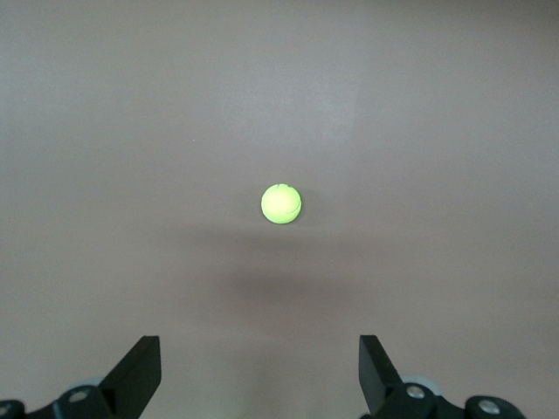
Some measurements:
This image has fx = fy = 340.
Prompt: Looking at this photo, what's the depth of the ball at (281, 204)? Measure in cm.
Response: 54.4 cm

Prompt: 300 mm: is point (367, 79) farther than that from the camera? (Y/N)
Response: Y

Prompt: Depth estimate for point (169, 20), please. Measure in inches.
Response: 21.8 in

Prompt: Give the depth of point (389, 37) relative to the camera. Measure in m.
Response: 0.543 m

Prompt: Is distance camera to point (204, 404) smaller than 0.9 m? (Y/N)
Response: Y

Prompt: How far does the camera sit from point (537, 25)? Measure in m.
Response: 0.531 m

